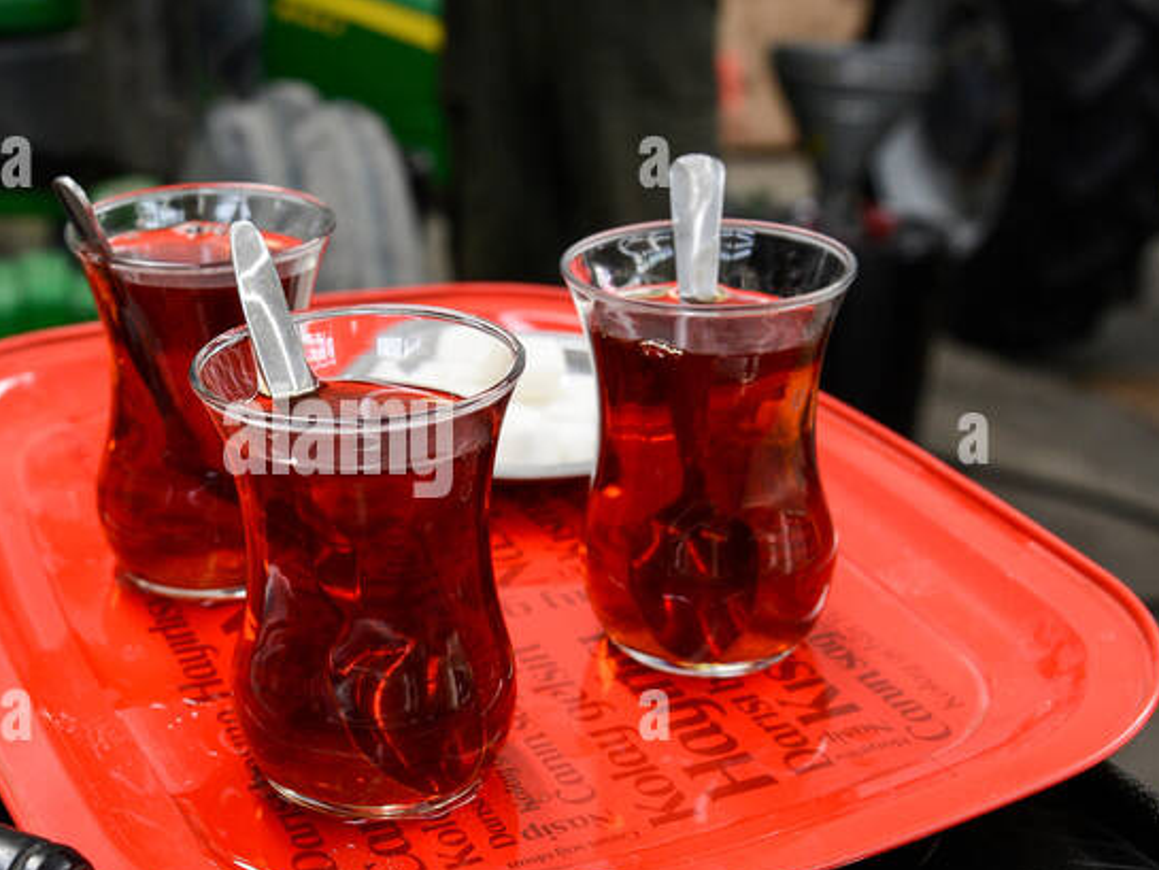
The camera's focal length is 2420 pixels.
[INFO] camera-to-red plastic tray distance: 425 millimetres
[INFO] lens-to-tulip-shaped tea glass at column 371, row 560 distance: 399 millimetres
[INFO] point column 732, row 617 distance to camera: 444 millimetres
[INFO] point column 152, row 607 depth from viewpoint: 476 millimetres
